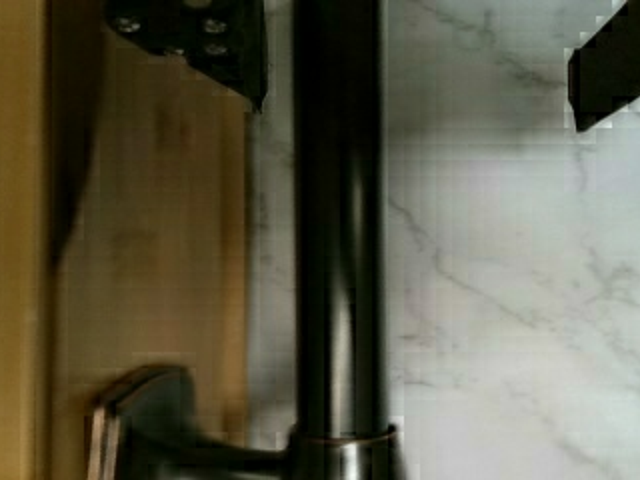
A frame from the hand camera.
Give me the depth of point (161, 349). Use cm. 15.9 cm.
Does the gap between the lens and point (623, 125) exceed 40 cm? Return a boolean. False
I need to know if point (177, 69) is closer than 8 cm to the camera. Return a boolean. False
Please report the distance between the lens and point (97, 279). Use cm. 12.8 cm.
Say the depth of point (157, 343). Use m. 0.156 m.
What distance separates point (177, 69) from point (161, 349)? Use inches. 3.1 in.
